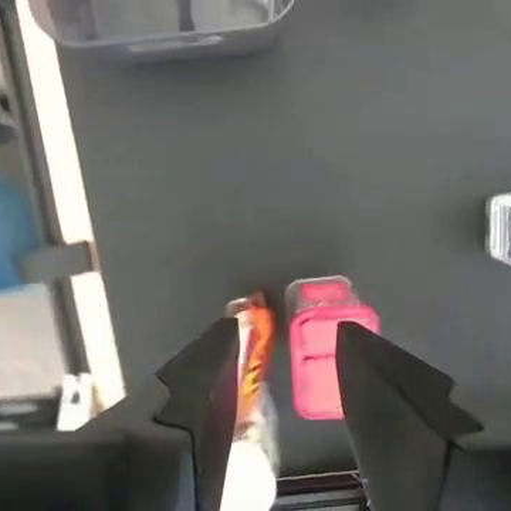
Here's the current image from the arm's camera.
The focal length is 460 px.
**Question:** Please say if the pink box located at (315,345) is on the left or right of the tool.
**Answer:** right

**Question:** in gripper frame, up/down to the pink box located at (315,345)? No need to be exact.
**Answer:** down by 0.08 m

